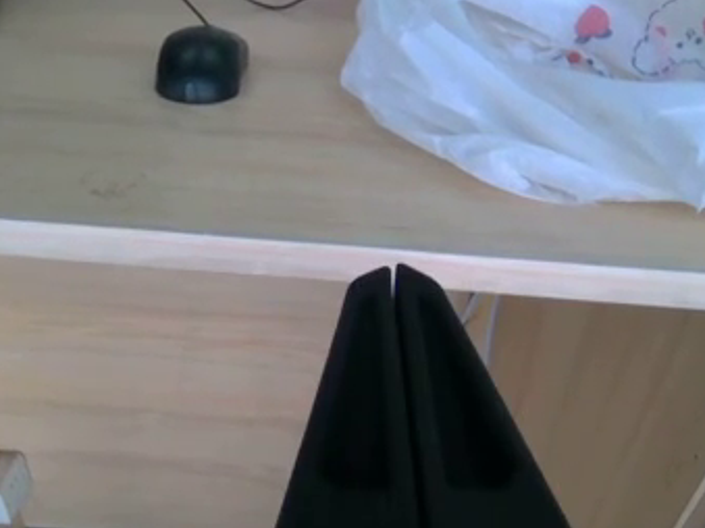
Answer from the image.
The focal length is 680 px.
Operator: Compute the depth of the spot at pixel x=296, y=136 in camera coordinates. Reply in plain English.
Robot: Around 385 millimetres.
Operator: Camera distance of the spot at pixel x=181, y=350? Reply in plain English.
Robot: Roughly 946 millimetres.
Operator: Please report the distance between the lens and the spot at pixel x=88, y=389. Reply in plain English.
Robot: 994 millimetres or so.
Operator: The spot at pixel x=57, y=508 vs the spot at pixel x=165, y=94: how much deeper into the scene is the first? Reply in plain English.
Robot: My estimate is 744 millimetres.
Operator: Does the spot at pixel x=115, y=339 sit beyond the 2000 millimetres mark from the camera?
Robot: no
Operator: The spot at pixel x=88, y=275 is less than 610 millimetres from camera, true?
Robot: no
